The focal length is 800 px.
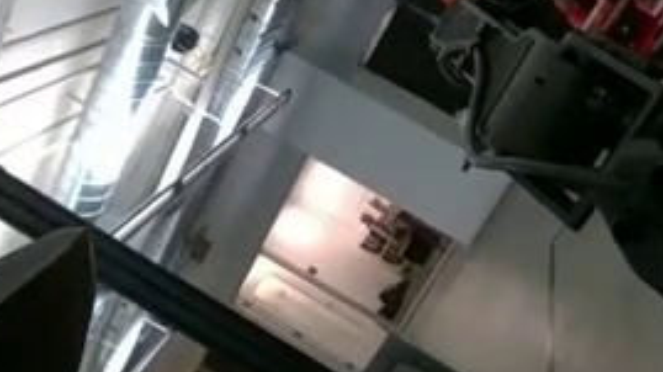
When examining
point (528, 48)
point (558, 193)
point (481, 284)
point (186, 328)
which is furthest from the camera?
point (481, 284)

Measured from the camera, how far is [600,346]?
3.388 metres

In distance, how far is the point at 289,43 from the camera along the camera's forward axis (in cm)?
518.5

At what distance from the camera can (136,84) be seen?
405.8 centimetres

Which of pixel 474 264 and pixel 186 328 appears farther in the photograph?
pixel 474 264

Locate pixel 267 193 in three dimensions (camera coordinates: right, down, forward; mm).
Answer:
(-434, 42, 5335)

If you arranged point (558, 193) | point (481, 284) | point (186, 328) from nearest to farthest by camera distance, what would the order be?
point (558, 193)
point (186, 328)
point (481, 284)

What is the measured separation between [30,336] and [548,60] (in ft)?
1.128

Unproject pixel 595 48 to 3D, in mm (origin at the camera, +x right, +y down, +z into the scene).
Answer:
(129, -68, 391)

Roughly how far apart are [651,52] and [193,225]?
379.6 cm

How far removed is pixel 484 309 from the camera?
4703 millimetres

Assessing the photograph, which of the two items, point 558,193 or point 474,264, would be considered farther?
point 474,264

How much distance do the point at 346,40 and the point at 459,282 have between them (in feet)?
5.481

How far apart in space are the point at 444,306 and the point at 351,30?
1824 millimetres

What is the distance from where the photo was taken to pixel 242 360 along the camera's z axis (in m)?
0.742

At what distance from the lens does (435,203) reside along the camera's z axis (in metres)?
5.063

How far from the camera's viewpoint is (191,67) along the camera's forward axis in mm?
4906

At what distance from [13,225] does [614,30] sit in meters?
1.843

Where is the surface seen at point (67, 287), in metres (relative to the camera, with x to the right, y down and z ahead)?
(-0.032, 0.012, 0.096)

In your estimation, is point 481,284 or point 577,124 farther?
point 481,284

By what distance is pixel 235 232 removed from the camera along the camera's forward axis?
5.400 meters

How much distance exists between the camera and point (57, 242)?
97 mm

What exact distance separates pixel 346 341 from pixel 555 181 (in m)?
4.869
